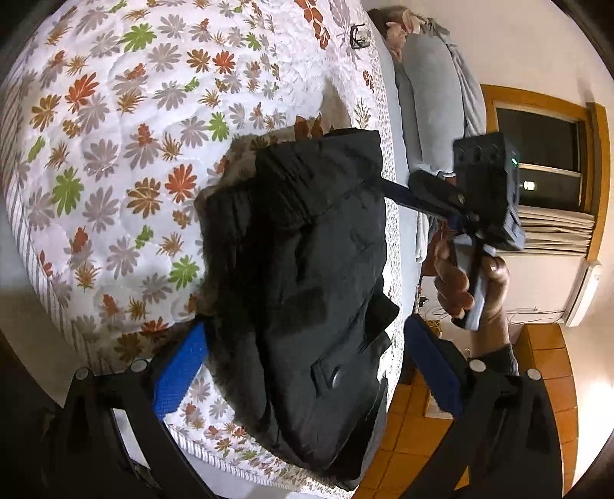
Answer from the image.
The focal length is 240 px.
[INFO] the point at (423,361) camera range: 8 cm
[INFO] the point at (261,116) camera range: 11 cm
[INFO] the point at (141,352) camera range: 7 cm
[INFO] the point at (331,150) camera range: 12 cm
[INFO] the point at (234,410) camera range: 11 cm
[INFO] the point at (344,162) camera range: 12 cm
